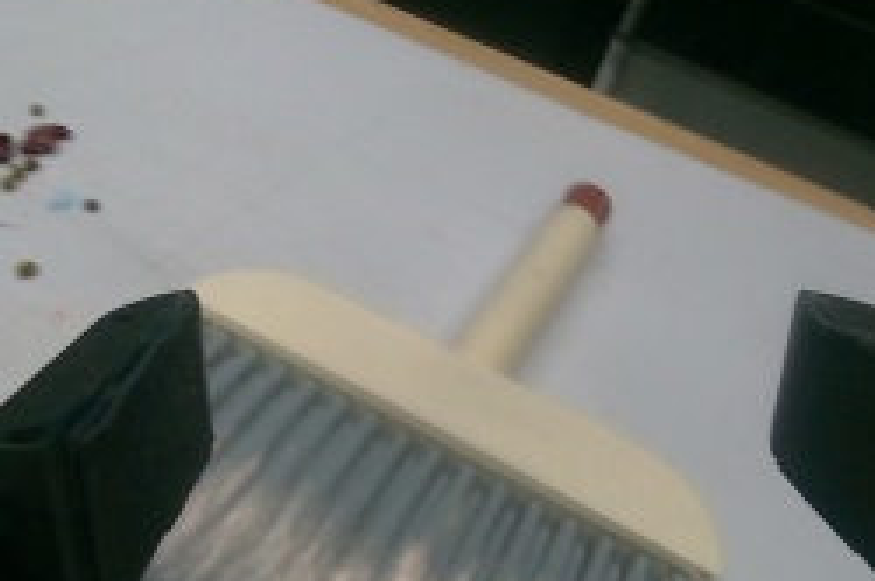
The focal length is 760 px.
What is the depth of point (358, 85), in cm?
40.4
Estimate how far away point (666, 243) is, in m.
0.355
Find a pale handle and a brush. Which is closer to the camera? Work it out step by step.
Pale handle: pixel (509, 320), depth ≈ 27.7 cm
Brush: pixel (442, 551), depth ≈ 18.9 cm
Depths: 18.9 < 27.7
Answer: brush
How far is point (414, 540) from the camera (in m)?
0.190
